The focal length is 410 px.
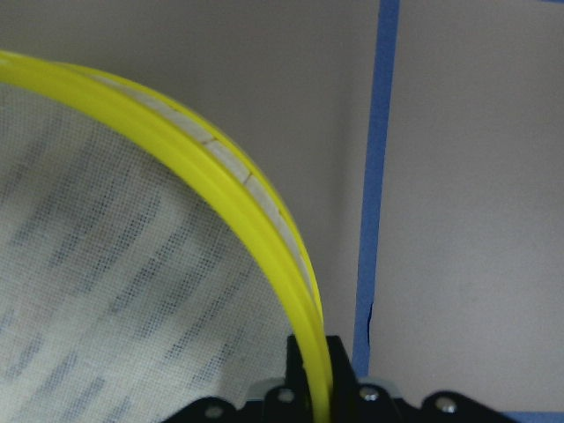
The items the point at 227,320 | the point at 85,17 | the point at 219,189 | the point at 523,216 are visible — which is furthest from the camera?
the point at 523,216

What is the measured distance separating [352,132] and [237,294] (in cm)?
10.9

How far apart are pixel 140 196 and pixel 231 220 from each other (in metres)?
0.049

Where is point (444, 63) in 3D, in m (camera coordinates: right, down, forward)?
(0.080, -0.074, 0.207)

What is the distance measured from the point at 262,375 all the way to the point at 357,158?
117mm

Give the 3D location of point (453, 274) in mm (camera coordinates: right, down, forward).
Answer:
(92, 36, 224)

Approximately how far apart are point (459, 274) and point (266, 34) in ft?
0.534

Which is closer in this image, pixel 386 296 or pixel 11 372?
pixel 11 372

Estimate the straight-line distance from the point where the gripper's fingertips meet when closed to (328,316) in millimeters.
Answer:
65

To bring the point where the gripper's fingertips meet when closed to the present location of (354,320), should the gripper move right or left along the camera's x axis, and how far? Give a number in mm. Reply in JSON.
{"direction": "right", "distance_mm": 26}

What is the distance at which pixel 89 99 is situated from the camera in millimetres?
96

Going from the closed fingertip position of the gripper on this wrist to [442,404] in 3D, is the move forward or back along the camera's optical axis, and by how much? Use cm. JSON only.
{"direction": "back", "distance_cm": 5.6}

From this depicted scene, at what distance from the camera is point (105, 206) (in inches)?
5.41

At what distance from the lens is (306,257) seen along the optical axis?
6.36 inches

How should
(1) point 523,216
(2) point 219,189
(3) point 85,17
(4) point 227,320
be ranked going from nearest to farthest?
(2) point 219,189 → (4) point 227,320 → (3) point 85,17 → (1) point 523,216

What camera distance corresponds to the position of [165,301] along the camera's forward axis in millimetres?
145

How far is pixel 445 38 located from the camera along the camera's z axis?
20.5 centimetres

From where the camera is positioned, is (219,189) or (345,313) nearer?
(219,189)

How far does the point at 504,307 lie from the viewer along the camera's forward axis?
0.752ft

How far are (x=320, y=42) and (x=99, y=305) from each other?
154 millimetres

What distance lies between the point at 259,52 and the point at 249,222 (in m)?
0.128

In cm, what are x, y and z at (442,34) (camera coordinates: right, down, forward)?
(7.8, -8.8, 20.4)

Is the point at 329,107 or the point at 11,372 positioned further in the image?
the point at 329,107

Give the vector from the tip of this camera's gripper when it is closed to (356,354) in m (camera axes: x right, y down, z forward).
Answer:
(0.028, 0.022, 0.069)

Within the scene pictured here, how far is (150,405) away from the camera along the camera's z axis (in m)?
0.151

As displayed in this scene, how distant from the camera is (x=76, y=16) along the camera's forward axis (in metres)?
0.193

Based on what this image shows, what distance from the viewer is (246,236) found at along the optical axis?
0.337 feet
